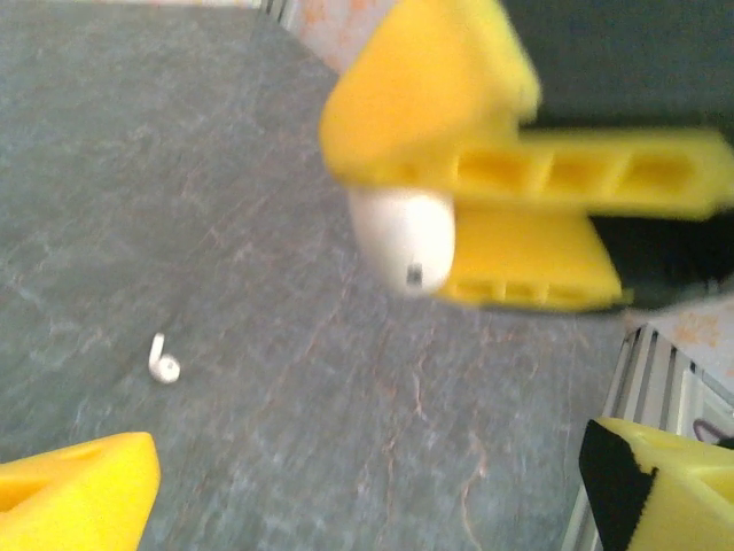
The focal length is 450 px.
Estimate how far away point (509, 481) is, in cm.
34.8
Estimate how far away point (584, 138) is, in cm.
6.0
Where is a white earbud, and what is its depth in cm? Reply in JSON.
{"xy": [404, 226], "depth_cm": 8.3}
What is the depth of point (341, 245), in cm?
43.2
